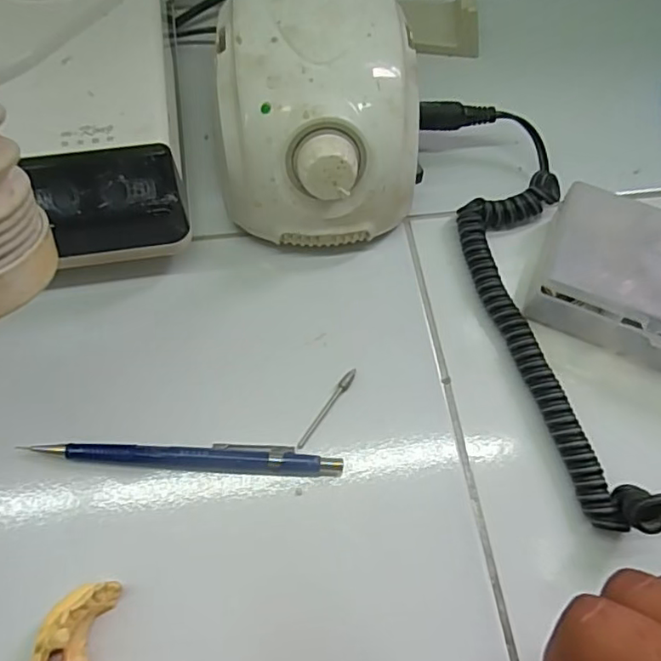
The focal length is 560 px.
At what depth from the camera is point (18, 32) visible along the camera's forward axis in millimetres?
264

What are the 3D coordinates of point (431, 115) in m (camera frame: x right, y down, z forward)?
(0.056, -0.119, 0.309)

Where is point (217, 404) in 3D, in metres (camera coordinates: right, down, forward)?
(-0.063, 0.041, 0.314)

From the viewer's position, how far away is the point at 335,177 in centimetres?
25.2

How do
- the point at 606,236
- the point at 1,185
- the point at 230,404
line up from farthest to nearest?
the point at 230,404 > the point at 606,236 > the point at 1,185

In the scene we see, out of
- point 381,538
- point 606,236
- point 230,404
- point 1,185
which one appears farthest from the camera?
point 230,404

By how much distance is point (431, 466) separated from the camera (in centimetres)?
26.1

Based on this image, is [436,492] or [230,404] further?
[230,404]

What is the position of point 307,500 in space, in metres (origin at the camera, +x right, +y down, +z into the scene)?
(-0.010, 0.075, 0.252)

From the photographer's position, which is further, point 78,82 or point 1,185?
point 78,82

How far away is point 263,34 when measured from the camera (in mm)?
259

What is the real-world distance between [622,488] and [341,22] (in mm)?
247

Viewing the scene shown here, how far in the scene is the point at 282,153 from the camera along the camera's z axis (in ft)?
0.852

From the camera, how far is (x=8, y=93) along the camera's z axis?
0.249 m

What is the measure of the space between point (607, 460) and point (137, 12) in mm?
313

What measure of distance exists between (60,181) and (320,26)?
13.9 cm

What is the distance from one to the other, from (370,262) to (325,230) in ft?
0.111

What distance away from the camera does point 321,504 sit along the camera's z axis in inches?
9.91

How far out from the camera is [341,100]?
0.832ft

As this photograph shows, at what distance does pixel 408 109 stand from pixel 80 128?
0.153 metres

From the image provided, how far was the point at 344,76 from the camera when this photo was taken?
0.256 m

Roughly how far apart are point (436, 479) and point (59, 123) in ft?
0.762
